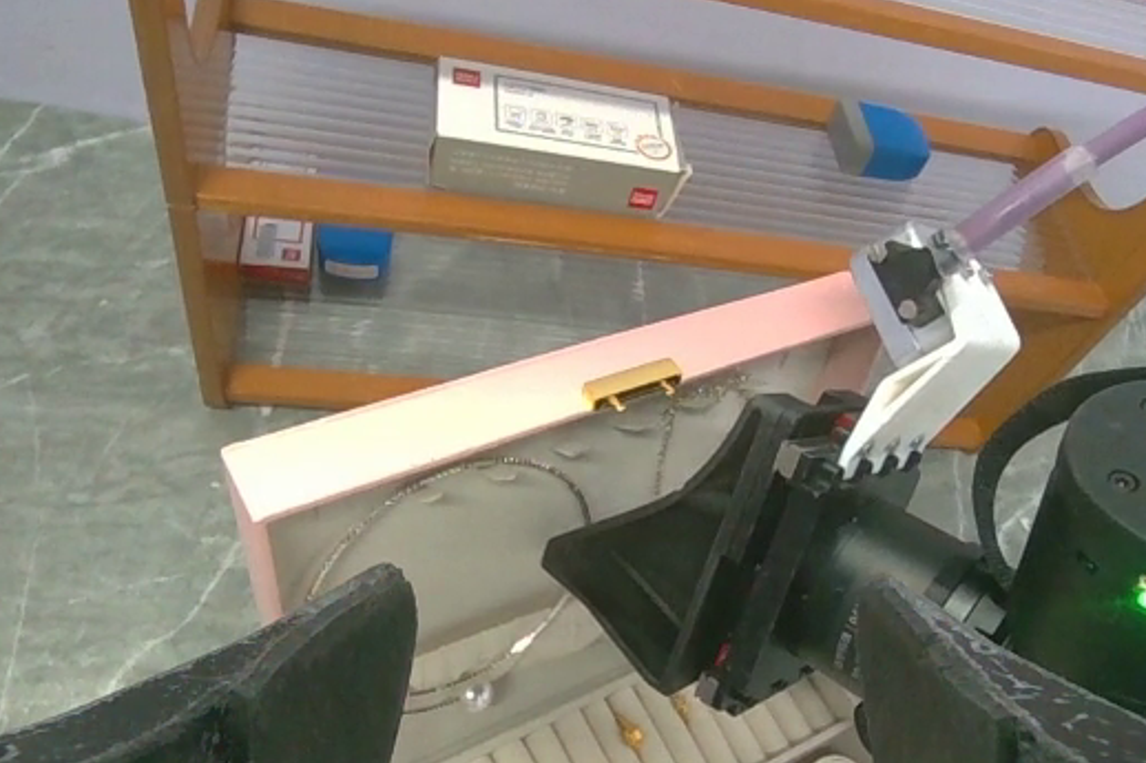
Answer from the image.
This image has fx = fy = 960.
<question>Okay, and how long is the box seen at column 554, row 140?
[A] 11.3 centimetres [B] 21.4 centimetres</question>
<answer>A</answer>
<question>Checking: how far is the box seen at column 554, row 140 from my camera right now?
[A] 110.0 centimetres [B] 68.9 centimetres [C] 43.1 centimetres [D] 175.7 centimetres</question>
<answer>C</answer>
